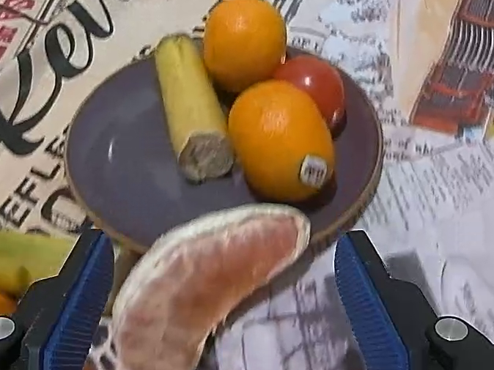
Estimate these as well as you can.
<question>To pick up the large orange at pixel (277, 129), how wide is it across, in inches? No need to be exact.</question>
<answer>2in</answer>
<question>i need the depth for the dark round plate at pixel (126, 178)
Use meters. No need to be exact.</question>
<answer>0.27m</answer>
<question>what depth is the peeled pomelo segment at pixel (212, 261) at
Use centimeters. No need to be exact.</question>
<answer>19cm</answer>
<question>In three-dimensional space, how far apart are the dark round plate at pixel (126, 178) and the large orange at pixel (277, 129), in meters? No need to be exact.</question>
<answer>0.10m</answer>
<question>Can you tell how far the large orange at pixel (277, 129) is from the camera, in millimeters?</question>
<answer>216mm</answer>
